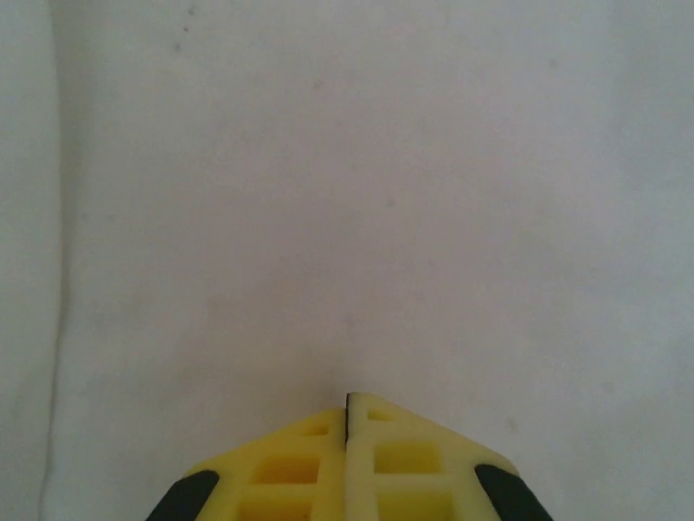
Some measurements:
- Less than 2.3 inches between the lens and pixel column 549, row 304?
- Nope
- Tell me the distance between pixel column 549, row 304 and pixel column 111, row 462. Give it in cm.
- Around 10.9 centimetres
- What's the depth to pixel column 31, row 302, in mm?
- Around 89 millimetres
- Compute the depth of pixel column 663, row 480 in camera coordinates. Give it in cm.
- Around 11.4 centimetres
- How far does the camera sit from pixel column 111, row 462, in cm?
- Around 9.4 centimetres
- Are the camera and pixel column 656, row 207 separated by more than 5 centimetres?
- Yep
